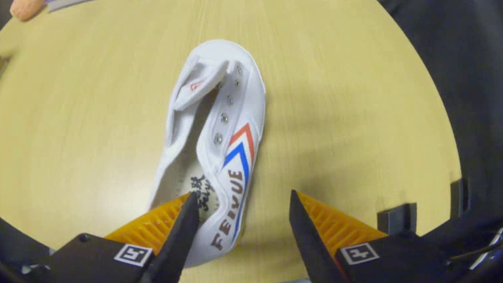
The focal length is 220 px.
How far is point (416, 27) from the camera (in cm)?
57.3
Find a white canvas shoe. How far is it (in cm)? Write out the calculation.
Location: (190, 173)
Opposite edges: (165, 145), (253, 162)
Size in the image = sqrt((253 - 165)^2 + (162 - 145)^2) = 90 px
Real size ≈ 7.7 cm
Depth = focal length * real size / size in the image = 220 * 7.7 / 90 = 18.8 cm
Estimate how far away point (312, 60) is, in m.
0.310
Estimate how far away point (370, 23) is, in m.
0.391
